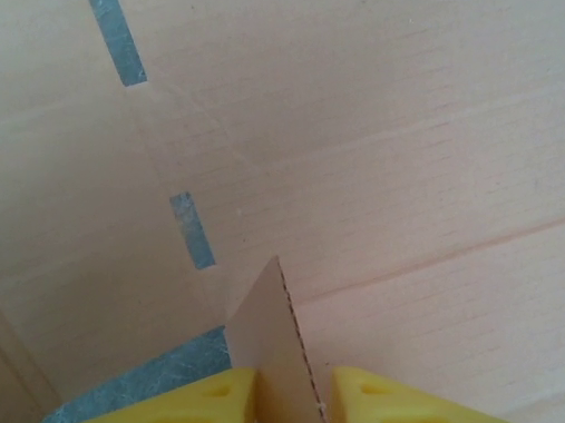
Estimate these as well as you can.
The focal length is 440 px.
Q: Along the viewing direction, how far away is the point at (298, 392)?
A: 82 mm
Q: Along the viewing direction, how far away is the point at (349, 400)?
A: 73 mm
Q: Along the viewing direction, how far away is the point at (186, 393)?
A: 75 mm
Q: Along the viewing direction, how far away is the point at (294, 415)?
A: 84 mm
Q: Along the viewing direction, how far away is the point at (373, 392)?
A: 77 mm
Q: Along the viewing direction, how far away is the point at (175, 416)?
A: 70 mm
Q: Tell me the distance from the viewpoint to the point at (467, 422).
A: 65 mm
